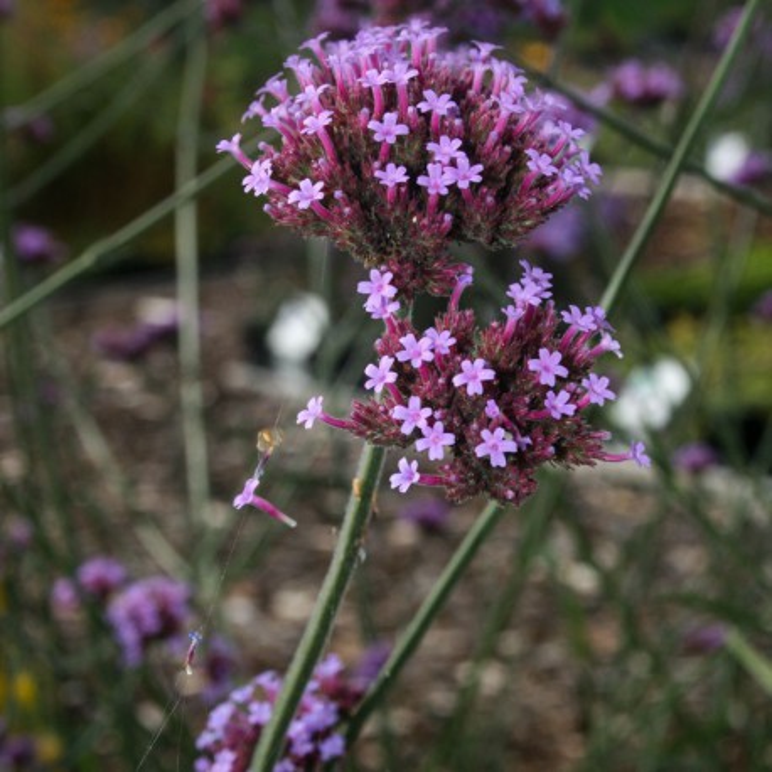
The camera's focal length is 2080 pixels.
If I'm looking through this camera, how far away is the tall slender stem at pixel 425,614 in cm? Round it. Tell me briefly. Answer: About 33cm.
